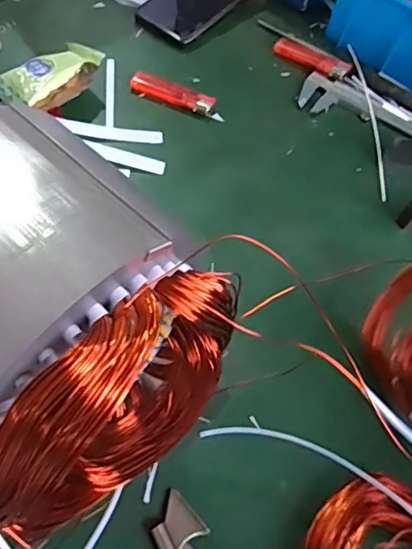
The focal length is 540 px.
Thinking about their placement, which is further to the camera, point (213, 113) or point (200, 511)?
point (213, 113)

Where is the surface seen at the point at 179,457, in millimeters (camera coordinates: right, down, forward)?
(-18, 112, 348)

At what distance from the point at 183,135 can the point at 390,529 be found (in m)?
0.342

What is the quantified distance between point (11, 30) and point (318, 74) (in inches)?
13.04

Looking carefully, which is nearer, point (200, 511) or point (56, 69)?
point (200, 511)

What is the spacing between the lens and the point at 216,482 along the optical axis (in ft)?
1.131

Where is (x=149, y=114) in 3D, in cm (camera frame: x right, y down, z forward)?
(-5.5, -15.6, 50.3)

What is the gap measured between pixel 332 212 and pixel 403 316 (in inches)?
4.69

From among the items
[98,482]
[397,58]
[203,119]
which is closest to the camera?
[98,482]

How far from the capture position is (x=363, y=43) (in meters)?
0.575

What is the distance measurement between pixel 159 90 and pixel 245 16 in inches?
7.30

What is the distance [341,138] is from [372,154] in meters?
0.032

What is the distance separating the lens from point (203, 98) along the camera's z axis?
1.651ft

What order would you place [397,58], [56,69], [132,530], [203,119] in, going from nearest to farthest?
[132,530]
[56,69]
[203,119]
[397,58]

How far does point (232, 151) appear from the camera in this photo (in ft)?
1.599

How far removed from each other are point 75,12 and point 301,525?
550 mm

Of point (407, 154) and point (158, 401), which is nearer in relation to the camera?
point (158, 401)

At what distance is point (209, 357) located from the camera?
0.892ft

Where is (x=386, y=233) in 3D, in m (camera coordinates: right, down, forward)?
(0.153, -0.037, 0.473)

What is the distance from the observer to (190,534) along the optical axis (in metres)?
0.329

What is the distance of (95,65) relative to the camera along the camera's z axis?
1.540 feet

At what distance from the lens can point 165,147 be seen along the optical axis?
1.577 ft

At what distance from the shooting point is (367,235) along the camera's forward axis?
0.465 metres
